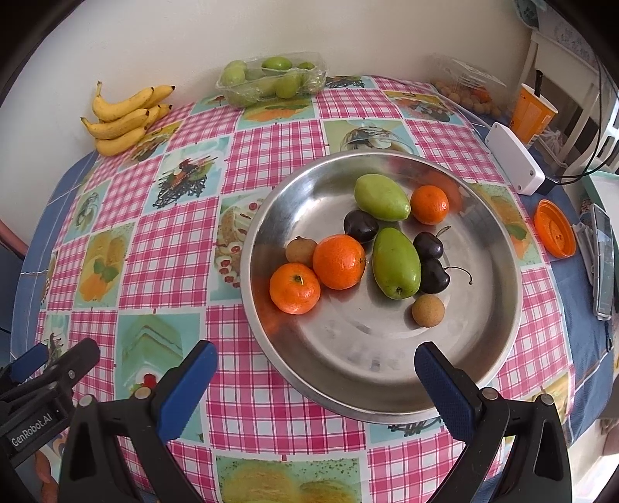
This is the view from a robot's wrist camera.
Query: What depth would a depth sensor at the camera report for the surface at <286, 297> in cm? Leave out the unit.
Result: 16.2
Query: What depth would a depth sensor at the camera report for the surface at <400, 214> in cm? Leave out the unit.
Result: 18.9
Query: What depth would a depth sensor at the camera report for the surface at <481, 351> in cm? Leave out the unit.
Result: 14.7
